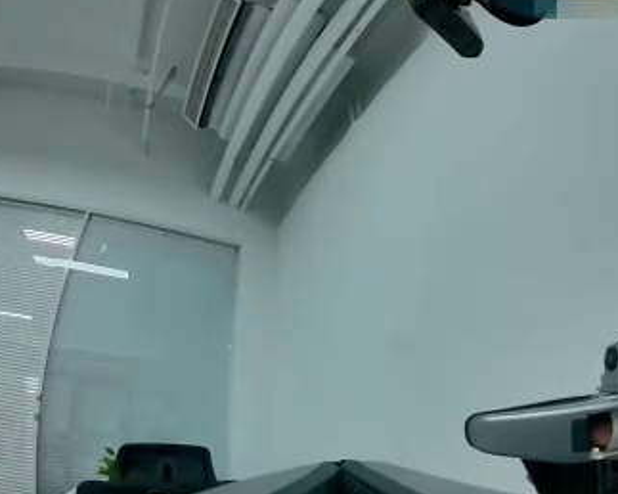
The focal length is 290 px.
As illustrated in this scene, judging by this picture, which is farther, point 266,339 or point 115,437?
point 266,339

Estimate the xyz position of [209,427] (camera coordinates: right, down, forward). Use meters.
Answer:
(-0.618, 1.039, 1.441)

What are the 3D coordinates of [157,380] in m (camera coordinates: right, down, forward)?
(-0.907, 0.733, 1.468)

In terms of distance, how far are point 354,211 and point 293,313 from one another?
0.706 meters

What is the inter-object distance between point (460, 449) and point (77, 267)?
2141 millimetres

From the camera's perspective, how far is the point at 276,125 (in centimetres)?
182.3

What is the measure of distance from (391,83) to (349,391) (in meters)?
1.548

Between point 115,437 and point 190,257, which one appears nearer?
point 115,437

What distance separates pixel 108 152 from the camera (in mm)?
2062

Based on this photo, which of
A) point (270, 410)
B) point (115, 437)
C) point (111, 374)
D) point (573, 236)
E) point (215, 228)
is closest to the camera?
point (573, 236)

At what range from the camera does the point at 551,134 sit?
634 mm

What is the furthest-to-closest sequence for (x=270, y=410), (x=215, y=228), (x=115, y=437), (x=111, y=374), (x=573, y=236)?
1. (x=215, y=228)
2. (x=270, y=410)
3. (x=111, y=374)
4. (x=115, y=437)
5. (x=573, y=236)

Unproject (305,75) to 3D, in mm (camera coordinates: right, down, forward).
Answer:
(-29, -944, 1561)

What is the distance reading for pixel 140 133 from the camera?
2281 millimetres

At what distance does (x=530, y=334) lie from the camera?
53.5 cm

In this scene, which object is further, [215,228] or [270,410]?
[215,228]

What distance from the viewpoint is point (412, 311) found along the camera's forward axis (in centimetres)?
89.3

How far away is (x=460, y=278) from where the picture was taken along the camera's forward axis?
0.771 metres

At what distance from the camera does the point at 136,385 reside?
139.6cm

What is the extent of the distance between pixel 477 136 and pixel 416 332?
2.209 ft

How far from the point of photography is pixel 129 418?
4.201 ft

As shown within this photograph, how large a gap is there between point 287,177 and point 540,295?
2.421 meters

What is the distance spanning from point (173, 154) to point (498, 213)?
93.89 inches
